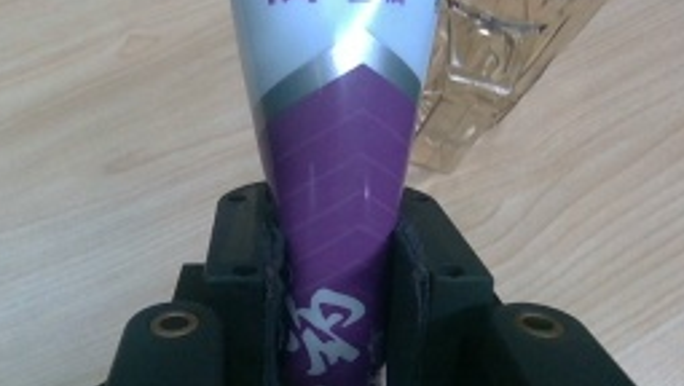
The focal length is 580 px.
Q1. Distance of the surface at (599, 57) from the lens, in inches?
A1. 12.4 inches.

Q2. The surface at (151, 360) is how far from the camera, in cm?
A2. 6.3 centimetres.

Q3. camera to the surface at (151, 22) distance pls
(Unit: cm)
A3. 28.3 centimetres.

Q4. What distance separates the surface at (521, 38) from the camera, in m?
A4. 0.201 metres.

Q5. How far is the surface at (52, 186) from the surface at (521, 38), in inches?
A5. 7.7 inches.

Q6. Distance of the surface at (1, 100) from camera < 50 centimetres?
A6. Yes.

